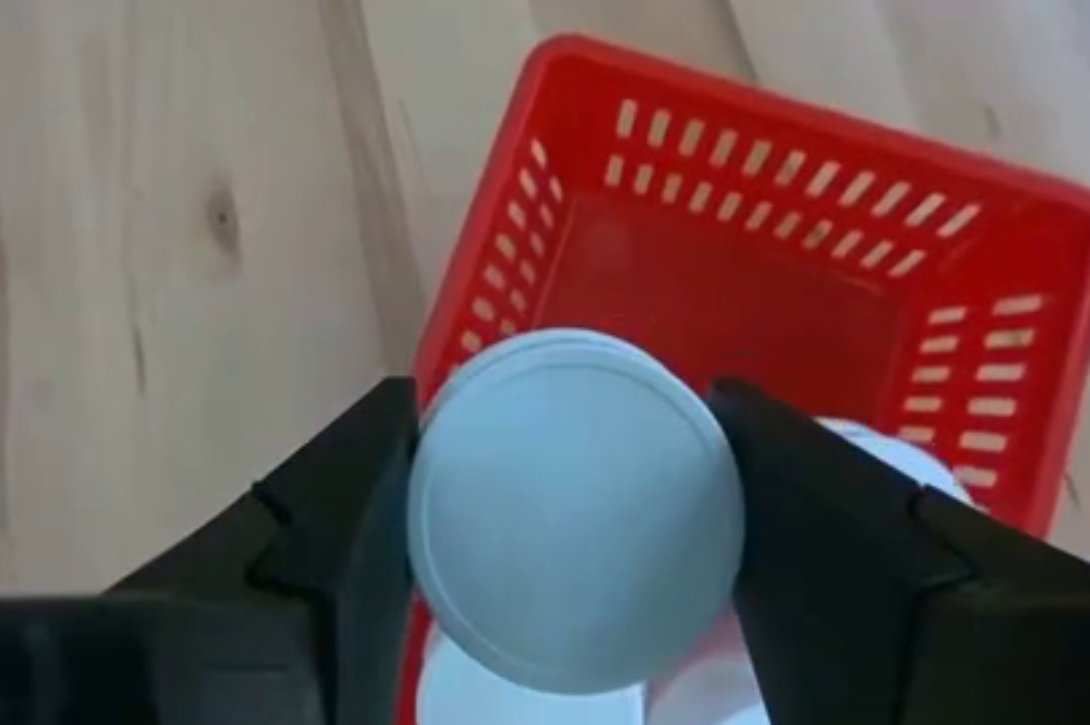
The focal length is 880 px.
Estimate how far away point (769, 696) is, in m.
0.088
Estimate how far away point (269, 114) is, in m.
0.235
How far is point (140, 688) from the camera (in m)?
0.038
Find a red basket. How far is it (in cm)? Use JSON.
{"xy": [820, 256], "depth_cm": 21.0}
